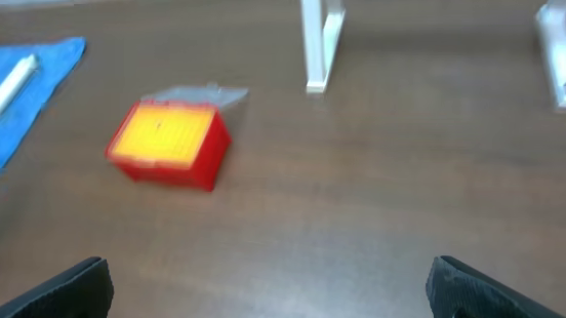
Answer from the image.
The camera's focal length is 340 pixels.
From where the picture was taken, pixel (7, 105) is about 57.0 cm away.
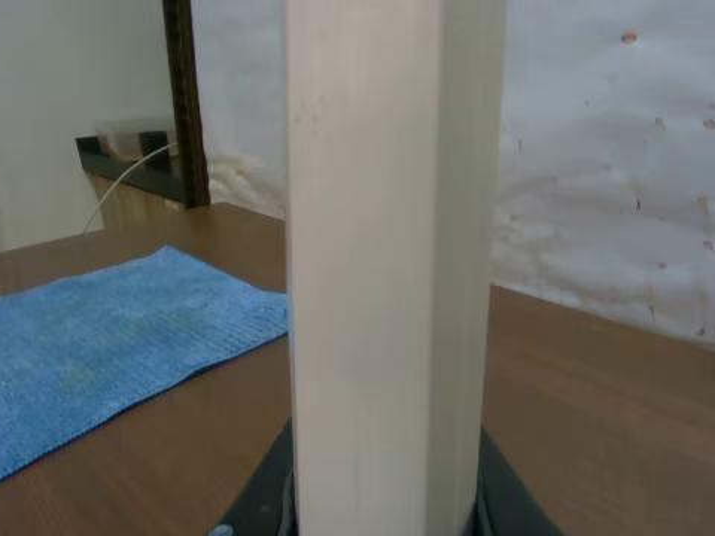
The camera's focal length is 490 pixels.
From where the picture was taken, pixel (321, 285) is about 5.5 cm away.
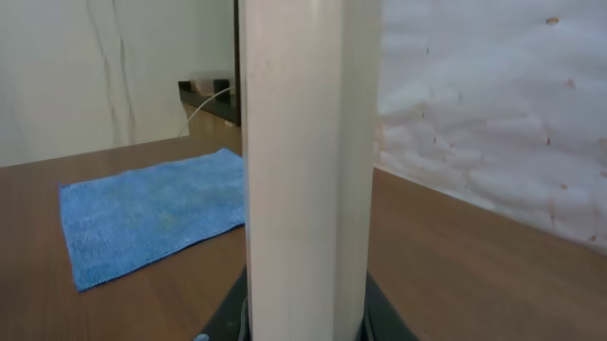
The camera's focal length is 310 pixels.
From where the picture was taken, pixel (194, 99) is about 143.9 cm away.
